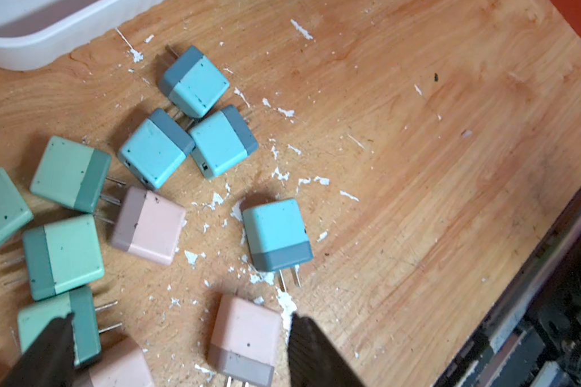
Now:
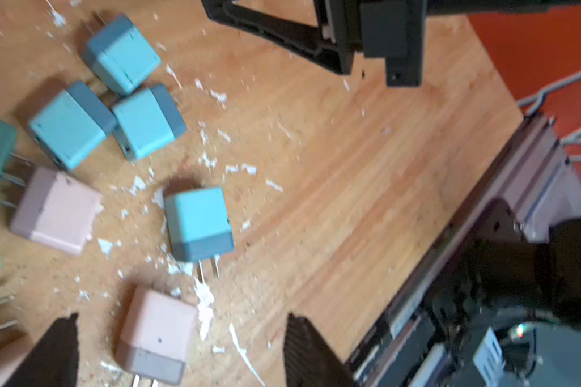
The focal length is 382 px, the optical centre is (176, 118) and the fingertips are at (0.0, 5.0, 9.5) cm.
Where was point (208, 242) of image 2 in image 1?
[287, 253]
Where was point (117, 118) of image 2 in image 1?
[194, 140]
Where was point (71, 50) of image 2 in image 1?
[149, 82]
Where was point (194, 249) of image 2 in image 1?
[273, 259]
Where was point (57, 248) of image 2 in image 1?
[150, 259]
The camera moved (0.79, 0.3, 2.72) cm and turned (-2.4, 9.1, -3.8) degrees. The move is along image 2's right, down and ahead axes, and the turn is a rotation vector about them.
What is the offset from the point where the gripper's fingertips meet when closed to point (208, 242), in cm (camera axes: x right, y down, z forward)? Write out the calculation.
Match in image 1: (287, 253)
Lens distortion: small
Corrected for the turn = (287, 253) rotated by (2.4, -9.1, 3.8) degrees = (214, 236)
Shift in x = 214 - 208 = 6 px, too small to triangulate
Depth by eye ~ 27.0 cm
Right of the camera ~ 2.3 cm
Down from the camera ~ 8.2 cm
Offset = (right, down, depth) - fingertips = (2.3, 8.2, 27.0) - (0.0, 5.0, 9.5) = (2.3, 3.2, 17.5) cm
Is that point where the fingertips would close? no
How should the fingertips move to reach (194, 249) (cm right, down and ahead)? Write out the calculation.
Match in image 1: (273, 259)
Lens distortion: small
Corrected for the turn = (273, 259) rotated by (2.4, -9.1, 3.8) degrees = (201, 242)
Shift in x = 201 - 194 = 7 px, too small to triangulate
Depth by eye ~ 26.4 cm
Right of the camera ~ 1.2 cm
Down from the camera ~ 8.5 cm
Offset = (right, down, depth) - fingertips = (1.2, 8.5, 26.4) - (0.0, 5.0, 9.5) = (1.2, 3.5, 16.9) cm
Is that point where the fingertips would close? no
